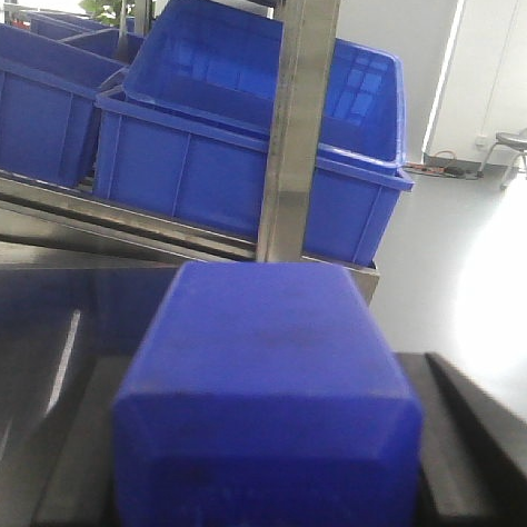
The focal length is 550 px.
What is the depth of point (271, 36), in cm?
104.9
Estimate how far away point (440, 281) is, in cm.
266.8
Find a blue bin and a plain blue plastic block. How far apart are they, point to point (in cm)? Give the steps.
Blue bin: at (0, 96), depth ≈ 83.2 cm
Plain blue plastic block: at (267, 410), depth ≈ 7.0 cm
Difference across the image ≈ 45.3 cm
Depth difference = 83.2 - 7.0 = 76.2 cm
Total distance = sqrt(difference across the image^2 + depth difference^2) = sqrt(45.3^2 + 76.2^2) = 88.6 cm
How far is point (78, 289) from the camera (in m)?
0.679
